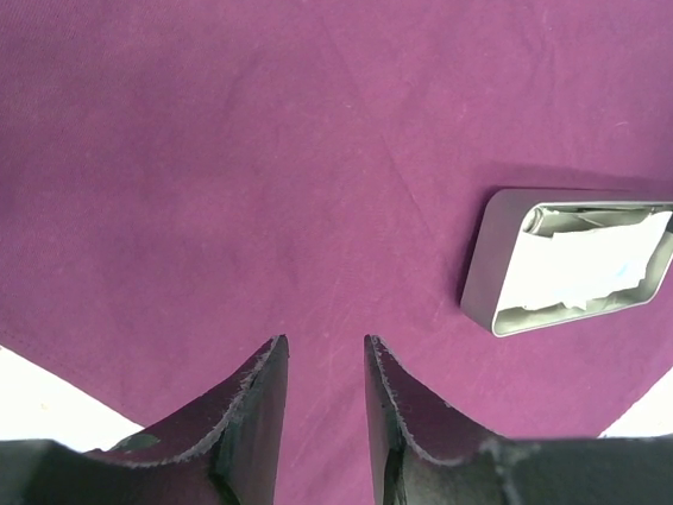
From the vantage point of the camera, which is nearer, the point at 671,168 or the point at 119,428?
the point at 119,428

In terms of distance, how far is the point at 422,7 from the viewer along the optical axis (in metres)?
0.22

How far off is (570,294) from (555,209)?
7.3 cm

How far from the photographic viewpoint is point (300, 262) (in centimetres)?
24.7

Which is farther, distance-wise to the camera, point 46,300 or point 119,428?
point 119,428

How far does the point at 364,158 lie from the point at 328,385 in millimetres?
145

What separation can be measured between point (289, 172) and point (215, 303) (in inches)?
2.98

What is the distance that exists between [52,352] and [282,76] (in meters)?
0.16

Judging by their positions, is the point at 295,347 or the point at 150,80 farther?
the point at 295,347

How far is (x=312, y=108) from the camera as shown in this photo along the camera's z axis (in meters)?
0.22

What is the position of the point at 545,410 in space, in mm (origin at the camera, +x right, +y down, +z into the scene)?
(198, 150, 426)

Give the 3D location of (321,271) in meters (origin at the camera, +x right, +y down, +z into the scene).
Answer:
(-0.008, 0.011, 0.255)

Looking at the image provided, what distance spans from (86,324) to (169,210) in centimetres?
6.5

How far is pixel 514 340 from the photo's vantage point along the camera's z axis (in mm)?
357

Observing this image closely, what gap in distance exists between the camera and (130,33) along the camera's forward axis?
0.575 feet

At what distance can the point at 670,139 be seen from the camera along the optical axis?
34.1 cm

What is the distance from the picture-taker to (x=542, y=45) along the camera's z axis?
10.08 inches

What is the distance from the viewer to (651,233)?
33.9 centimetres

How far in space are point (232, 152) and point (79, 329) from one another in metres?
0.11

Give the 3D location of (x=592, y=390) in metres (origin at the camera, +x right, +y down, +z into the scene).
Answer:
(0.258, 0.139, 0.451)

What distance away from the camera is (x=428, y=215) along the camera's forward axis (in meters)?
0.27

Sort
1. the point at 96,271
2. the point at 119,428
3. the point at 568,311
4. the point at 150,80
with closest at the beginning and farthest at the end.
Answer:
1. the point at 150,80
2. the point at 96,271
3. the point at 119,428
4. the point at 568,311

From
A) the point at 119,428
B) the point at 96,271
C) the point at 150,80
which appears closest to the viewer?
the point at 150,80
